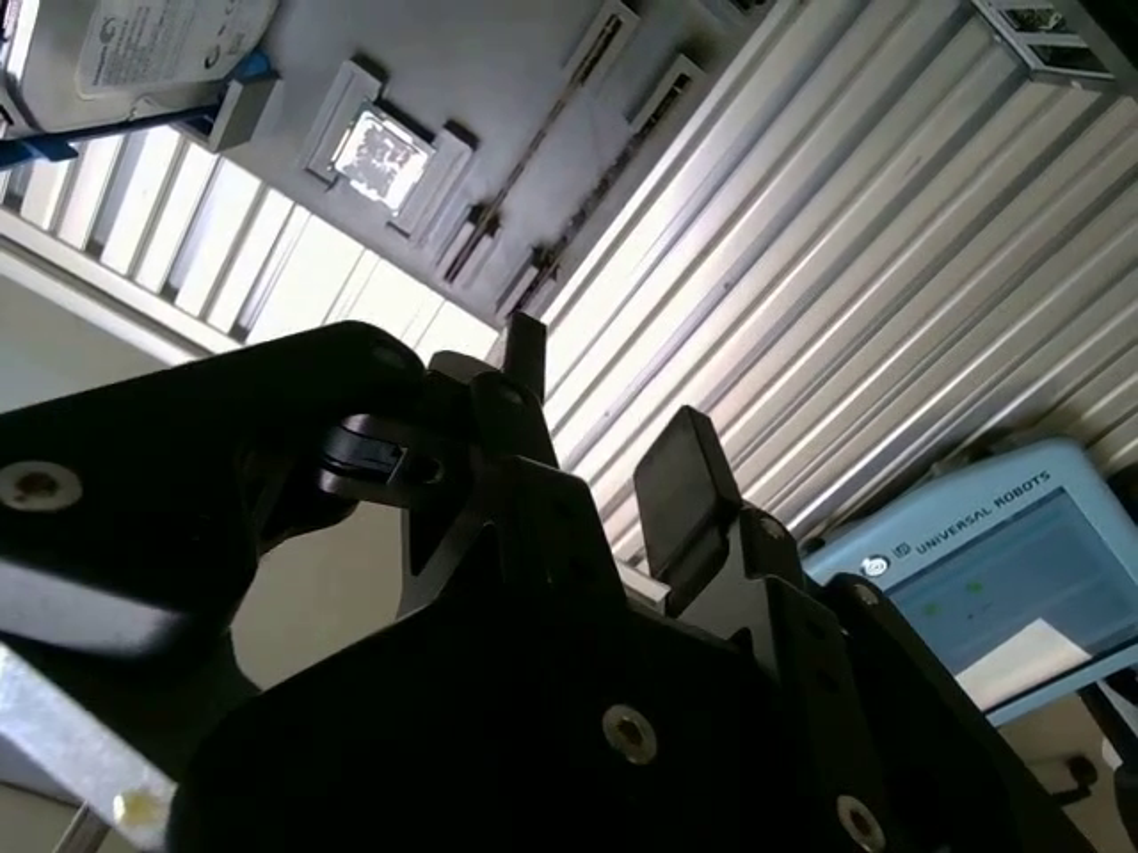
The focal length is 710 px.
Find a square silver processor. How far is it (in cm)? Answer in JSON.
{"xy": [381, 155], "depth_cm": 31.7}
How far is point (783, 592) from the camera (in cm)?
9.9
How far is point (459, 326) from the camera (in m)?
0.380
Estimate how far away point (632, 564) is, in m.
0.468
